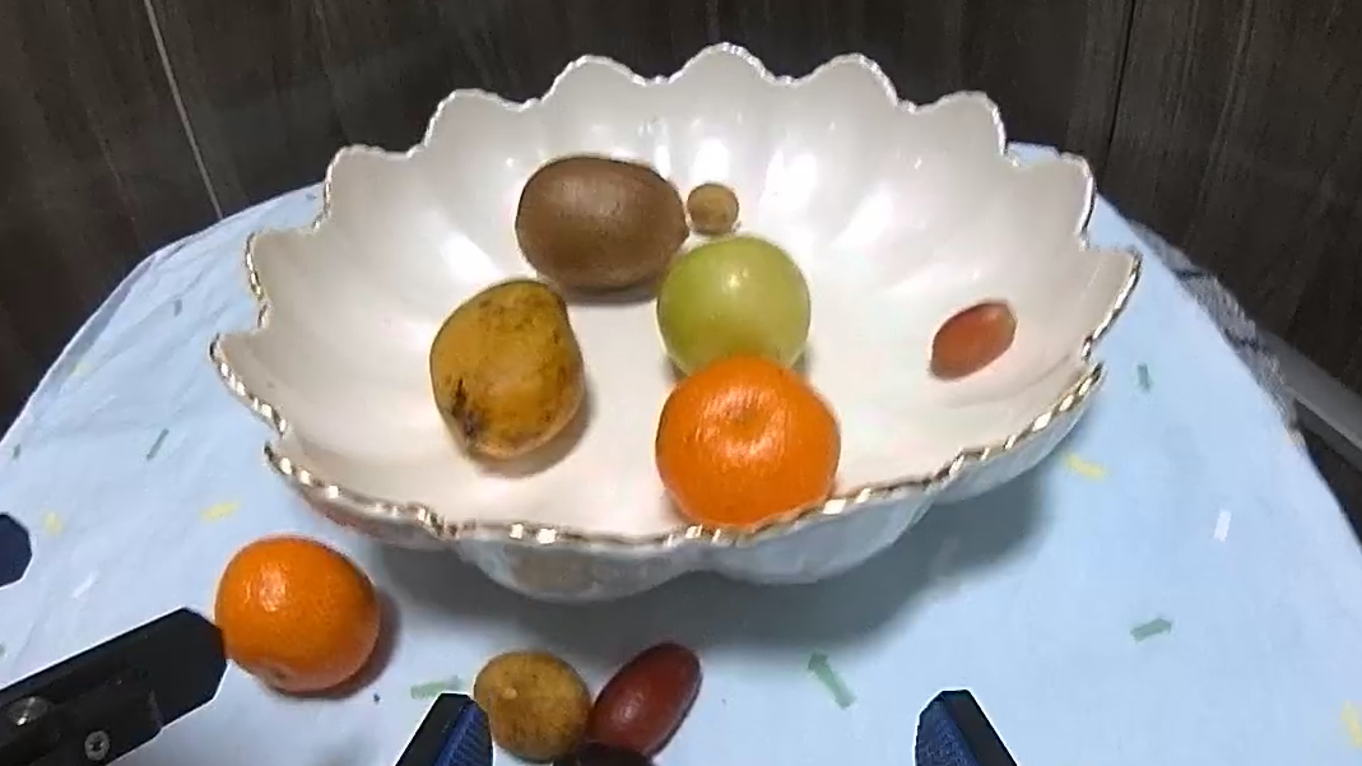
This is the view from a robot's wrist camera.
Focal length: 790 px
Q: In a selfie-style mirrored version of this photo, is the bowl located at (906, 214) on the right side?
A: no
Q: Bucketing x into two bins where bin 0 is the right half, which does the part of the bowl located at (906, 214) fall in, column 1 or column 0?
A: column 0
